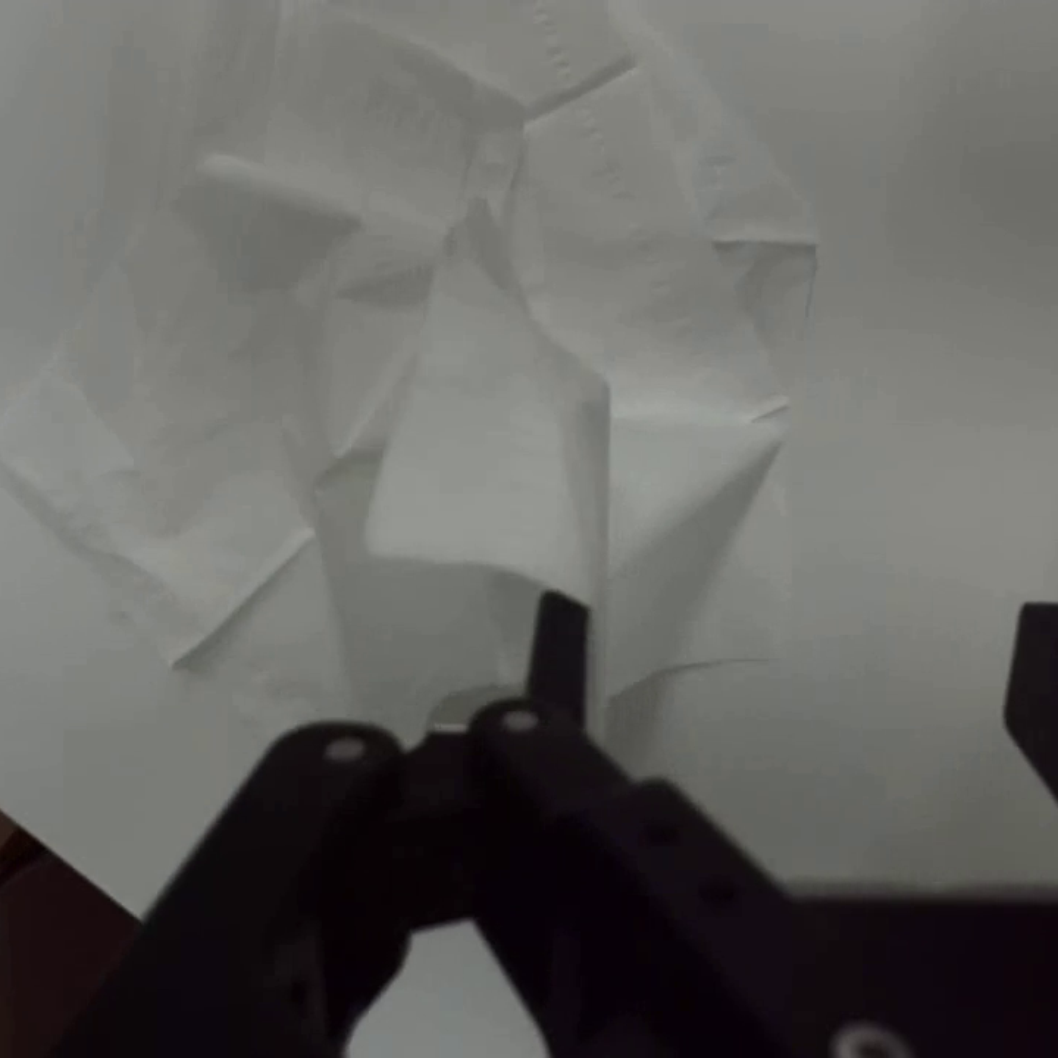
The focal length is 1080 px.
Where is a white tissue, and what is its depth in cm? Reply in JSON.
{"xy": [398, 409], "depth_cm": 33.1}
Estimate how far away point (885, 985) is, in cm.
7.6
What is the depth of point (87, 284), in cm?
33.9
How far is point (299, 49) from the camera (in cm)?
30.4
